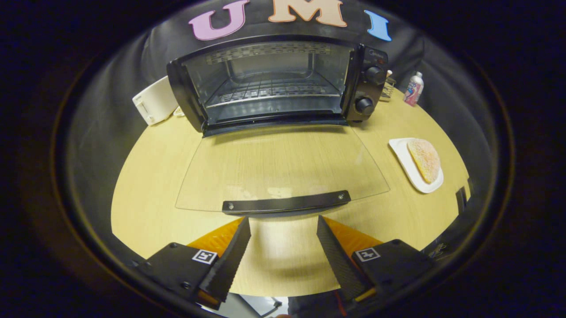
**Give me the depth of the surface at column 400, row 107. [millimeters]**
around 341 millimeters

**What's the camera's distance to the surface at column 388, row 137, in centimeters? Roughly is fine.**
around 25 centimeters

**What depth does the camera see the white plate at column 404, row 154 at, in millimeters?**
around 210 millimeters

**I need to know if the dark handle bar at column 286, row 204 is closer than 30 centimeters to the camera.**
yes

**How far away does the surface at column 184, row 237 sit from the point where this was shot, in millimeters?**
around 144 millimeters

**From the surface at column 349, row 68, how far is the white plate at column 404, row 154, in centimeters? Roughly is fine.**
around 21 centimeters

